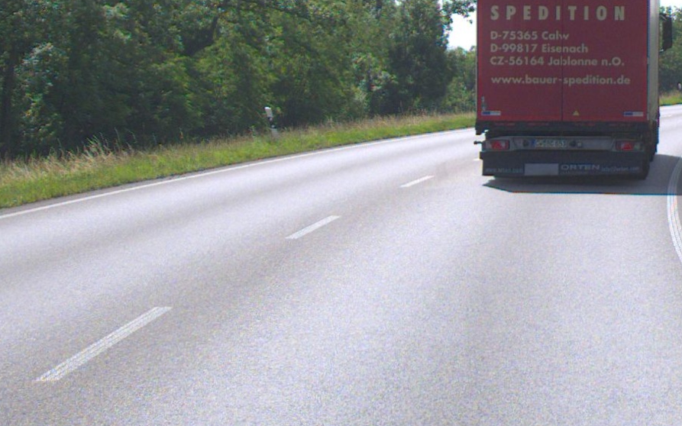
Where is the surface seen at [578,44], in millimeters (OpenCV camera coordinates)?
(3398, -2389, 37332)

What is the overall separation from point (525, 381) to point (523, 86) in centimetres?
2428

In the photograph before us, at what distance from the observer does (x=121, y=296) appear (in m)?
18.6

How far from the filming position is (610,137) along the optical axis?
3748 centimetres

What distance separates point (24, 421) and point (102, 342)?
11.5ft

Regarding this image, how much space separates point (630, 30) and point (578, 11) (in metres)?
0.79

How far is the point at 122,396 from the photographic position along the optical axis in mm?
12906

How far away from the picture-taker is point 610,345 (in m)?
15.3

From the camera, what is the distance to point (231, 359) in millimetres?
14623

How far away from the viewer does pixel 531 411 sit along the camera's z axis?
40.3 feet

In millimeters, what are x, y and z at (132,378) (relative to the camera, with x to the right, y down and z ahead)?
(-1072, 845, 13590)

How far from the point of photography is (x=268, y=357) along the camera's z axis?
47.7ft

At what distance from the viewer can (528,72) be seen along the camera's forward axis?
37476mm

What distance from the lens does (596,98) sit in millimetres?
37352

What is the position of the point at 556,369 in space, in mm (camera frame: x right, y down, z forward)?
(1156, 838, 14028)
